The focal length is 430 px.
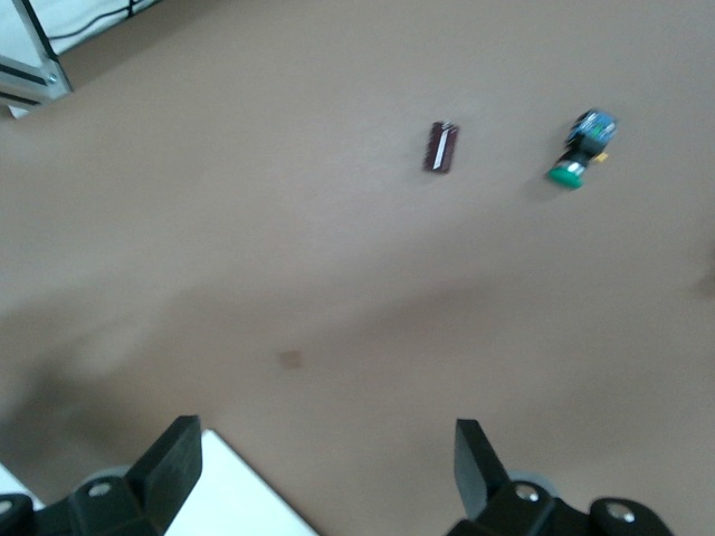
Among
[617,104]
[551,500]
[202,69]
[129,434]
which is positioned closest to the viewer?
[551,500]

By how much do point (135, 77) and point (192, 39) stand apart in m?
0.085

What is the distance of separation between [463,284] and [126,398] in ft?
1.575

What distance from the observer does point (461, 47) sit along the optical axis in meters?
0.479

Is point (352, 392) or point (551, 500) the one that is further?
point (352, 392)

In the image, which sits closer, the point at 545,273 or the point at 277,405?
the point at 545,273

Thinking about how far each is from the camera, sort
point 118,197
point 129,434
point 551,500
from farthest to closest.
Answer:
point 129,434, point 118,197, point 551,500

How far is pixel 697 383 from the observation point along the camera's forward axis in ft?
1.687

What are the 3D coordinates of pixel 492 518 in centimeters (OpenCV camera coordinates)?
(2.9, 5.5, 9.5)

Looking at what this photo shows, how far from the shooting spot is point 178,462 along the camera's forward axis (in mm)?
131

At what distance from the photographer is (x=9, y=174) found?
0.556 meters

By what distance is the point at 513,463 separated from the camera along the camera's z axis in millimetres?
554

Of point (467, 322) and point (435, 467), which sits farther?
point (435, 467)

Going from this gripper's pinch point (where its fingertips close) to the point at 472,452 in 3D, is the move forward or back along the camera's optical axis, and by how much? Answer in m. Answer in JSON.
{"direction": "back", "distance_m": 0.040}

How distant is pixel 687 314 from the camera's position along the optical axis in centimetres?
50.2

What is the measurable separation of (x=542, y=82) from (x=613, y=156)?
0.117 metres

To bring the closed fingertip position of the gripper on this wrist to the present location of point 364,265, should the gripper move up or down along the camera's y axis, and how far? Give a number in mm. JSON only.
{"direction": "up", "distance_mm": 65}

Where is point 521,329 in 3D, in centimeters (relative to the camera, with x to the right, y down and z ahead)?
(19.6, 7.3, 52.5)

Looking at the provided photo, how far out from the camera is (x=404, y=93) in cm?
49.3

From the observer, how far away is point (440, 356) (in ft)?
1.772

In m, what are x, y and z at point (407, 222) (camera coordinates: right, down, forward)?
(0.056, -0.056, 0.517)

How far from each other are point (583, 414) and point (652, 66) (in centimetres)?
40.9

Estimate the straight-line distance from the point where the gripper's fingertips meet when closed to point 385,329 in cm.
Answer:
38.0

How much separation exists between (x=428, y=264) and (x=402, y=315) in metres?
0.071

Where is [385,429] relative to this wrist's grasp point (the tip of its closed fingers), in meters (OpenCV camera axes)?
(0.044, 0.149, 0.400)

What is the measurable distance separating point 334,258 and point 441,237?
0.132 m

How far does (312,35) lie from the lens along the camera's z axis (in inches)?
19.38
